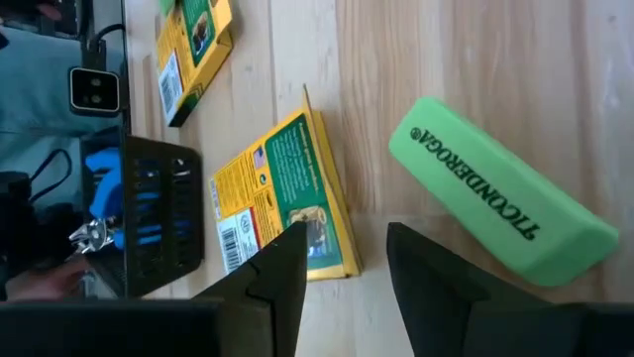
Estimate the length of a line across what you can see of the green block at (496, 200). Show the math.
True span: about 2.1 cm
Edges: (472, 233), (524, 163)
Apparent span = sqrt((524 - 472)^2 + (233 - 163)^2) = 87 px
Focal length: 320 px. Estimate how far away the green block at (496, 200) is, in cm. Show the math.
Distance from the camera = focal length * true span / apparent span = 320 * 2.1 / 87 = 7.7 cm
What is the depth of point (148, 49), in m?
0.307
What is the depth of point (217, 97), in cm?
20.7
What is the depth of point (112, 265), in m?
0.244
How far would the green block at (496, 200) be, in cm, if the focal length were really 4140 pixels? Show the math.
Distance from the camera = focal length * true span / apparent span = 4140 * 2.1 / 87 = 99.9 cm
